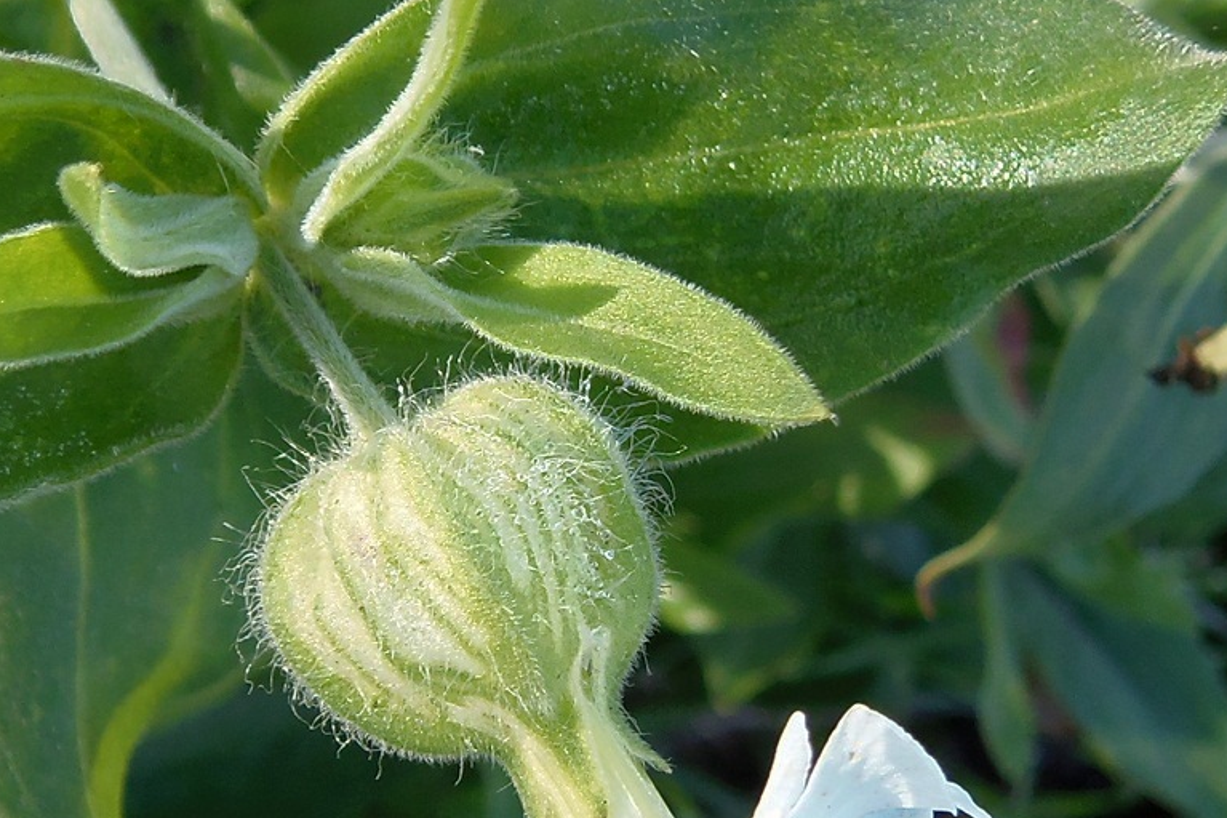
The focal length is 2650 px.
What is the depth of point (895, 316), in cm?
12.3
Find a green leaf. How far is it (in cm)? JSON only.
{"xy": [815, 120], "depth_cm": 12.1}
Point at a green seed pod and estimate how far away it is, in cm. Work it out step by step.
Position in the image: (471, 588)
Edges: (367, 437), (602, 810)
Size in pixels = √((602 − 367)² + (810 − 437)²) = 441 px
True size ≈ 1.8 cm
Depth = focal length × true size ÷ size in pixels = 2650 × 1.8 ÷ 441 = 10.8 cm
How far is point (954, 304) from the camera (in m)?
0.12
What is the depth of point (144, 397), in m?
0.12
